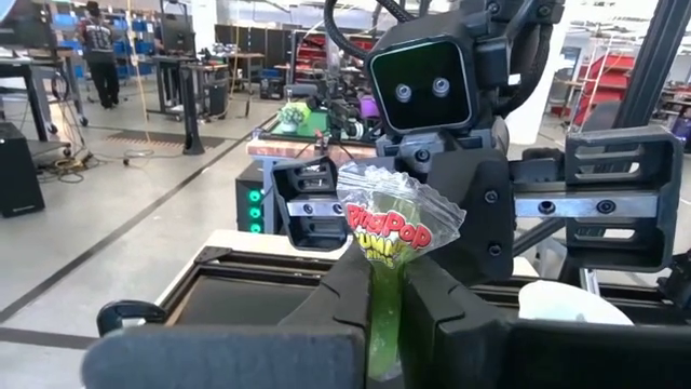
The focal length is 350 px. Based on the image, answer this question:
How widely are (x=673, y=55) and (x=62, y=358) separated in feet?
7.18

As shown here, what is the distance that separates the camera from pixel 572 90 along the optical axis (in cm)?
507.5

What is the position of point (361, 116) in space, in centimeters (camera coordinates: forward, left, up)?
(196.4, -7.5, 45.4)

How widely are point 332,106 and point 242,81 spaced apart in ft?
14.82

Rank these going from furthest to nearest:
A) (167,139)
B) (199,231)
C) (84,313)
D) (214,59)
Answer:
(214,59) → (167,139) → (199,231) → (84,313)

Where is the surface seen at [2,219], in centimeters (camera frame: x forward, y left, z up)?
(253.7, 252.9, -16.6)

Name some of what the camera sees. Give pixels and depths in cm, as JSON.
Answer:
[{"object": "green-wrapped candy", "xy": [385, 233], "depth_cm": 9.1}]

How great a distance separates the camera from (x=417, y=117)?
0.580ft

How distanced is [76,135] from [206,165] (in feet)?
4.68

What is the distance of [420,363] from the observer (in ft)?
0.23

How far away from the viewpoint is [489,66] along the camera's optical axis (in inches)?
6.26

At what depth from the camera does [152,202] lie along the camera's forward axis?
9.745 feet

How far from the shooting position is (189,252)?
2.32 metres

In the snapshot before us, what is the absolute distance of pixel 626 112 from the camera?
0.55 metres

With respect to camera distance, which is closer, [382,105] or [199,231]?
[382,105]

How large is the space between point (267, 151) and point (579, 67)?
5.26 metres

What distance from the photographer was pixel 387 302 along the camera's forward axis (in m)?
0.09

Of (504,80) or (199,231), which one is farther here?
(199,231)
